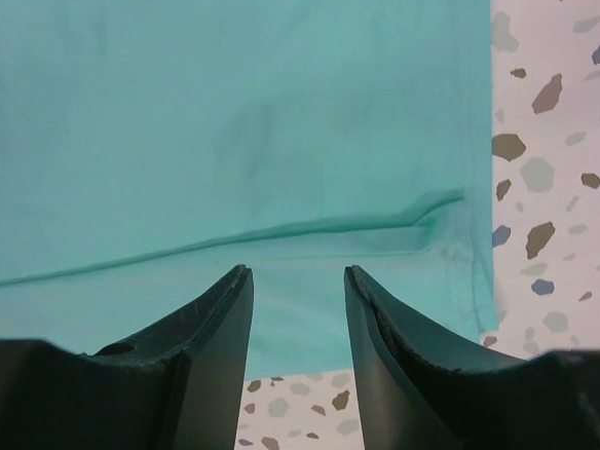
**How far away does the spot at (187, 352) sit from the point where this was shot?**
About 0.071 m.

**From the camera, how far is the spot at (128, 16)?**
Roughly 0.220 m.

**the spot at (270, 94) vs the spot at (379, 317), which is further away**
The spot at (270, 94) is farther.

